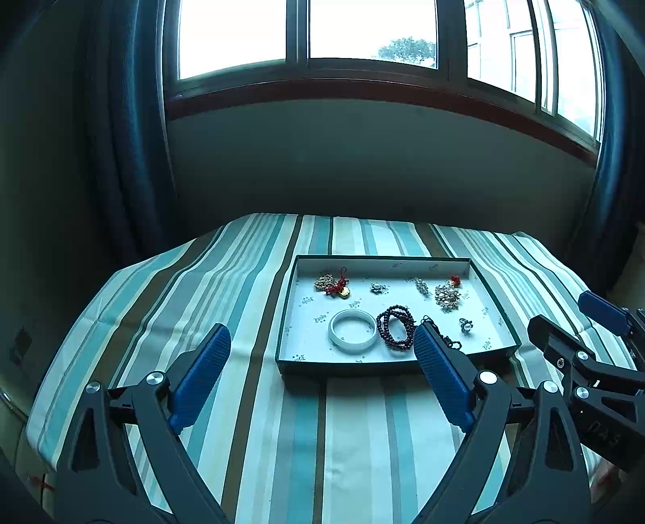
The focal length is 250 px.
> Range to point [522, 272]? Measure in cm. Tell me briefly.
The camera is 44 centimetres from point [522, 272].
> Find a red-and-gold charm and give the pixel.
[336, 288]
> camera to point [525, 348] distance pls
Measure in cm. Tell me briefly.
That's 28 centimetres.
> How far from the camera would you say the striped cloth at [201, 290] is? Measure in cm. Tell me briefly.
Somewhere near 40 centimetres.
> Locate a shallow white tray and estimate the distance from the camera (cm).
[306, 347], 31 centimetres
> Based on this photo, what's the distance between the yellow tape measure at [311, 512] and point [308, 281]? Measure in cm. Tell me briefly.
I don't see the yellow tape measure anywhere in the frame.
